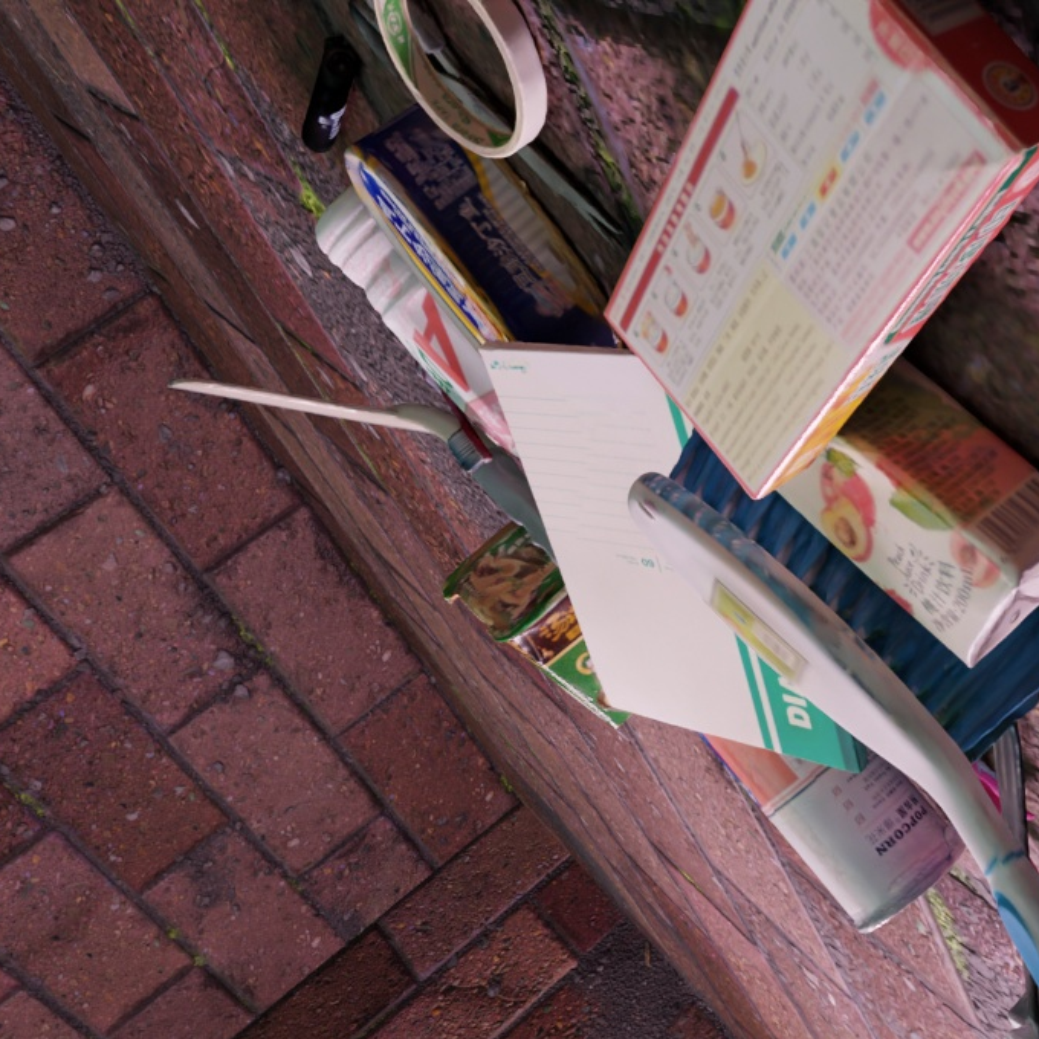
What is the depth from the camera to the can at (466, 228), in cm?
64.5
